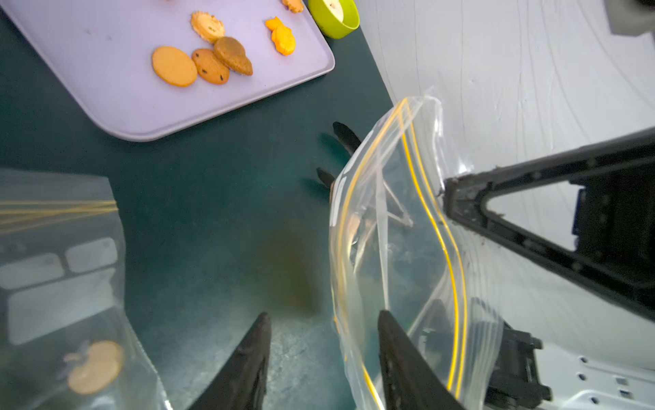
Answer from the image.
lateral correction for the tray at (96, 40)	left by 21 centimetres
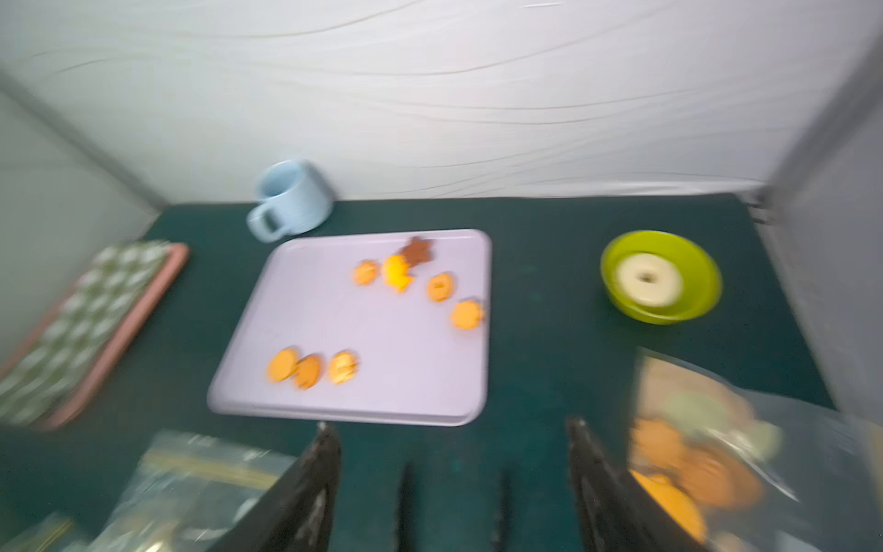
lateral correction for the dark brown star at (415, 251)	left by 6 centimetres
